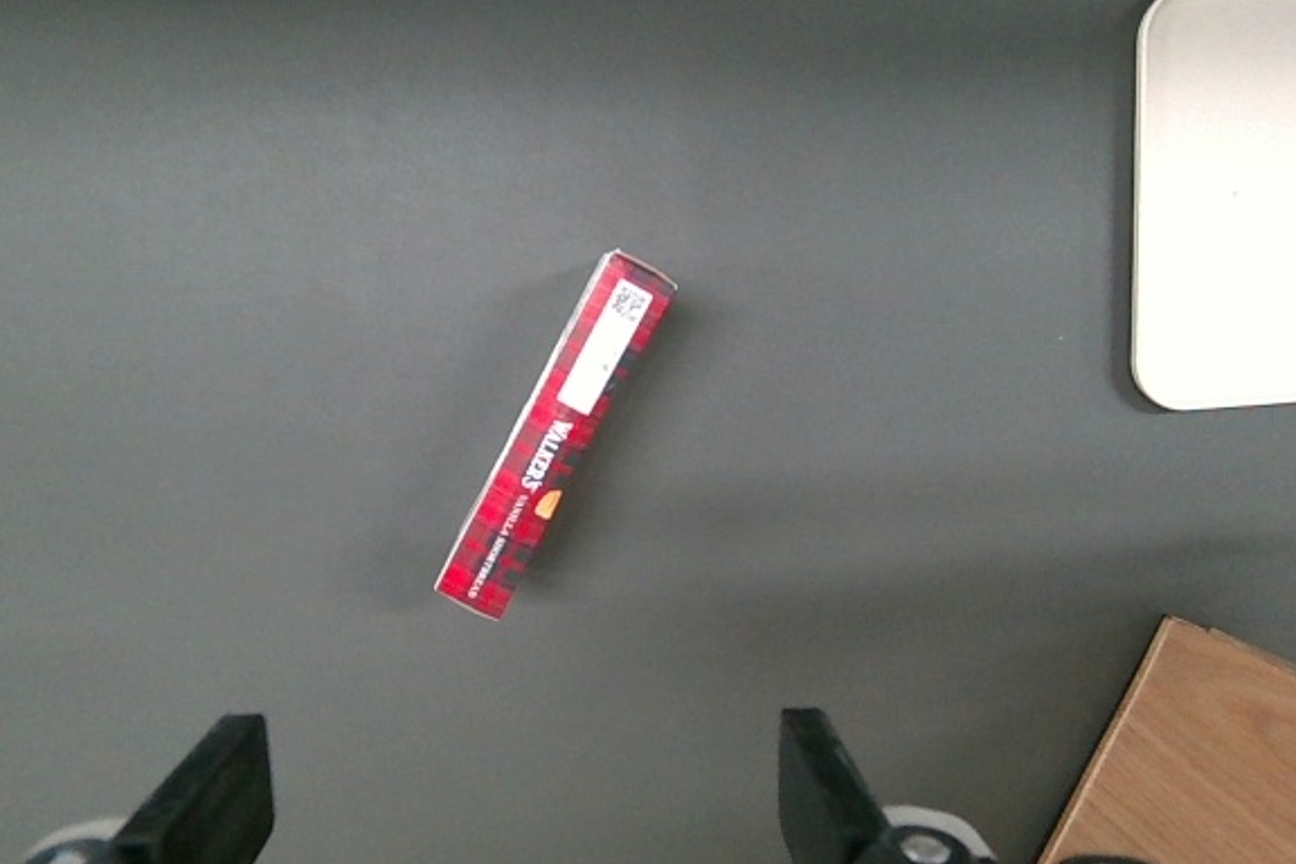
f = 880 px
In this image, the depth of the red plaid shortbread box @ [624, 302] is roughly 0.468 m.
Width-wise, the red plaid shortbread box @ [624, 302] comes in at 0.040 m.
